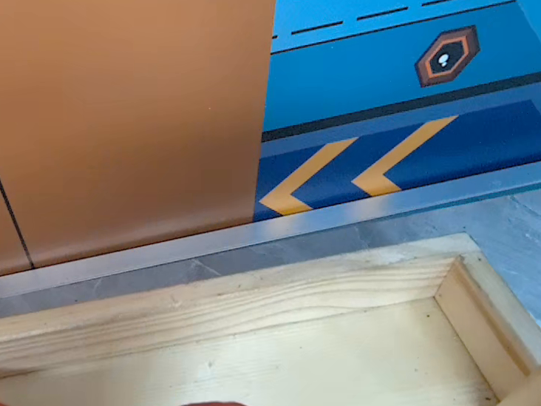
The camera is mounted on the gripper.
Guess how far the surface at (284,21) is from the lens. Roughly is fine. Reply in plain English.
By my estimate, the surface at (284,21) is 0.33 m from the camera.

What's the range from the camera to the surface at (286,237)? Roughly is fine. Reply in plain English.
The z-distance from the camera to the surface at (286,237) is 0.44 m.

Quick sanity check: the surface at (83,59) more than 0.2 m out from the camera? Reply YES or NO.
YES.

Out of the surface at (250,369) and the surface at (50,89), which is closer in? Reply in plain English.
Between the surface at (50,89) and the surface at (250,369), the nearer to the camera turns out to be the surface at (50,89).

